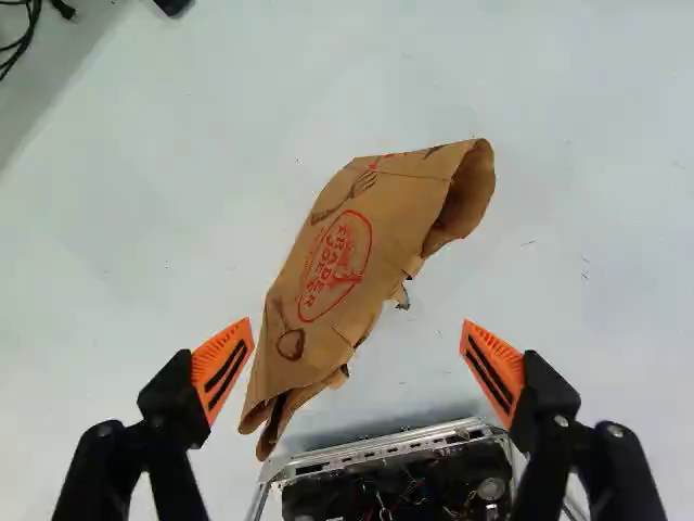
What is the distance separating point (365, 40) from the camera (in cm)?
48.9

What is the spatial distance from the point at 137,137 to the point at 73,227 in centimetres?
24.4

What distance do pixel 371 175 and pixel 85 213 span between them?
0.625 metres

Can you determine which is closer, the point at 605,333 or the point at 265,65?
the point at 265,65

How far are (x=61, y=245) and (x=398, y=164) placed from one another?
0.737 meters

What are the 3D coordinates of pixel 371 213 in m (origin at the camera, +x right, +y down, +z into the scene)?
(0.018, -0.072, 0.323)

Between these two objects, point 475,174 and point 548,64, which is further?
point 548,64

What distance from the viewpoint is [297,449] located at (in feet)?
2.098

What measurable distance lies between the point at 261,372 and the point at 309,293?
12.8 centimetres

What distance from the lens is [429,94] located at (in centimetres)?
50.8

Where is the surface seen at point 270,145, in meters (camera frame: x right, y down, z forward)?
(-0.173, -0.250, 0.518)

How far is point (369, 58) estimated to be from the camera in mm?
495

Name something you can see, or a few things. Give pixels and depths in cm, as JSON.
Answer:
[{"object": "pale floor", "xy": [575, 359], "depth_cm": 60.8}, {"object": "crumpled brown paper bag", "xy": [358, 262], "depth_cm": 31.9}]

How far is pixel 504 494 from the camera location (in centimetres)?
49.8

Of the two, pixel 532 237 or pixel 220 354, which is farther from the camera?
pixel 532 237

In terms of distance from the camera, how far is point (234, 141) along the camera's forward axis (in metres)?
0.516

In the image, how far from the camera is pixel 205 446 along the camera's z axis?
633 mm

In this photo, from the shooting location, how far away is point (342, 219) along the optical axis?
0.383 m
